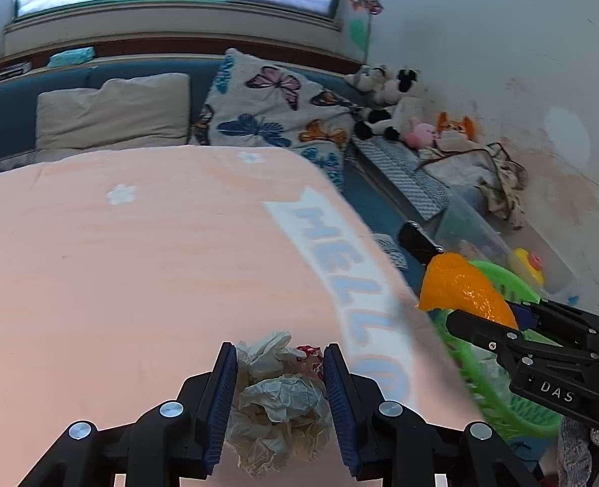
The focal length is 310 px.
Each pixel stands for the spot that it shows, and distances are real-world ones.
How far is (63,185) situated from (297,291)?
35.1cm

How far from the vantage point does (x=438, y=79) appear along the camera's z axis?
1096 mm

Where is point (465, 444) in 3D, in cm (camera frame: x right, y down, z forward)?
(4.2, 4.8, 5.7)

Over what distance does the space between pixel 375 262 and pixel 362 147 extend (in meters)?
1.01

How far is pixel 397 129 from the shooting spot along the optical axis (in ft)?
3.77

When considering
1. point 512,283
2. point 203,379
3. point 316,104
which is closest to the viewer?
point 203,379

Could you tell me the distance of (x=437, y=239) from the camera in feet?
2.93

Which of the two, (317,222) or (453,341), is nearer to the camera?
(453,341)

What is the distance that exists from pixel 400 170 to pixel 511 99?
0.53 metres

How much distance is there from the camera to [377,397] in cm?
8.1

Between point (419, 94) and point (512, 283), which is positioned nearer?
point (512, 283)

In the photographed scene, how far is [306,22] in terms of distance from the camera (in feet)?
5.21

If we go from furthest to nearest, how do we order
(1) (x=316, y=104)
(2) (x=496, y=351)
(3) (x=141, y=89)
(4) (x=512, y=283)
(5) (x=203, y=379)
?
(1) (x=316, y=104) → (3) (x=141, y=89) → (4) (x=512, y=283) → (2) (x=496, y=351) → (5) (x=203, y=379)

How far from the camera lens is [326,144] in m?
1.15

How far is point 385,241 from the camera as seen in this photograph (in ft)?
3.08

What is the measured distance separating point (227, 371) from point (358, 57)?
70.96 inches

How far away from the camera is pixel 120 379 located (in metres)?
0.18

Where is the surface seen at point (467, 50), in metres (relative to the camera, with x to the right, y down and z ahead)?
(0.680, -0.787, 0.933)

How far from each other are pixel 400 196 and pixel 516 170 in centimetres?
44.0

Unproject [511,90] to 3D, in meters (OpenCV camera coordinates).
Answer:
(0.759, -0.564, 0.816)

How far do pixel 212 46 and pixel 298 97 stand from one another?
0.53 meters

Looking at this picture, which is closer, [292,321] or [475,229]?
[292,321]

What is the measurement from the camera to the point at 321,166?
109.4 cm
